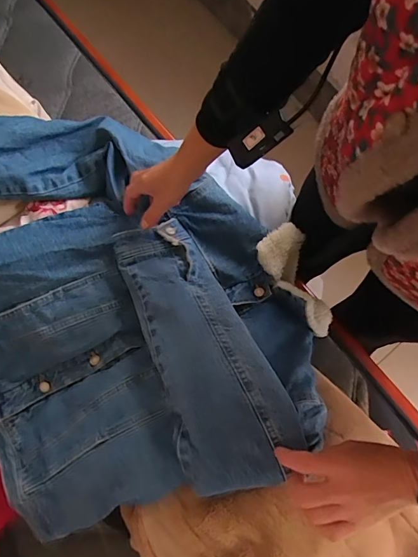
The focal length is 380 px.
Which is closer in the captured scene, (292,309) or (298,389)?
(298,389)

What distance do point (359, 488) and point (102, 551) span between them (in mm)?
525

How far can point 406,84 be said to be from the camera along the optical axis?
0.671 feet

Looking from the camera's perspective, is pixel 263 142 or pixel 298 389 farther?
pixel 298 389

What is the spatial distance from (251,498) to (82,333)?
0.332 metres

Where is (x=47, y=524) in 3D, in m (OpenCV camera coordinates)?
(-0.242, 0.369, 0.562)

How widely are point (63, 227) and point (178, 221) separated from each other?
18.6 cm

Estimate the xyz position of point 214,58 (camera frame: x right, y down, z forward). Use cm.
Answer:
(1.9, -90.9, 156.7)

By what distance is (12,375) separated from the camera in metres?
0.602

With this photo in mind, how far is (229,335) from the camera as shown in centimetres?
52.2

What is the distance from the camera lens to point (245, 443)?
44.5cm

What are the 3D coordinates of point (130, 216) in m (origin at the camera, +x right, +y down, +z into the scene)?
(-0.132, -0.103, 0.629)

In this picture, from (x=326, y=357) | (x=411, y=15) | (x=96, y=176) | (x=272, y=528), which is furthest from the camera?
(x=326, y=357)

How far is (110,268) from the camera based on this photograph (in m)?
0.614

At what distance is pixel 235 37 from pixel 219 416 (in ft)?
5.266

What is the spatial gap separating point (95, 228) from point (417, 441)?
27.43 inches

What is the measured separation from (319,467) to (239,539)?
0.176 metres

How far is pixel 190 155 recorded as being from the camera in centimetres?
50.6

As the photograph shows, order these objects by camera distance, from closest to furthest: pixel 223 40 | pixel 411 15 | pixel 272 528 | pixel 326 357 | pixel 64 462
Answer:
pixel 411 15 → pixel 272 528 → pixel 64 462 → pixel 326 357 → pixel 223 40

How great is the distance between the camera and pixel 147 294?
54.6 cm

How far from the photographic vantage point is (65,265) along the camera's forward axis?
58.5 centimetres

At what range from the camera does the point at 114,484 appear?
0.506 m

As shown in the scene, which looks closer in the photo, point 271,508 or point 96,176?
point 271,508
